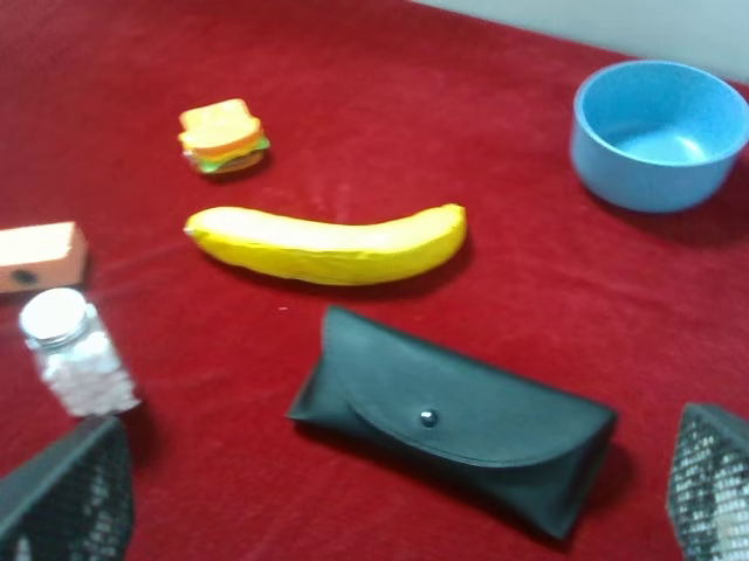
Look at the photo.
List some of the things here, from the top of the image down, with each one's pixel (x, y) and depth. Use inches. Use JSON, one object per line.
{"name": "blue bowl", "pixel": [648, 136], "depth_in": 21.3}
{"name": "toy sandwich", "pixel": [224, 137], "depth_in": 20.8}
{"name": "yellow banana", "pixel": [262, 242], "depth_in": 18.1}
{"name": "orange block", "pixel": [45, 256], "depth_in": 18.2}
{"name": "clear glass jar", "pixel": [76, 357], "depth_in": 14.7}

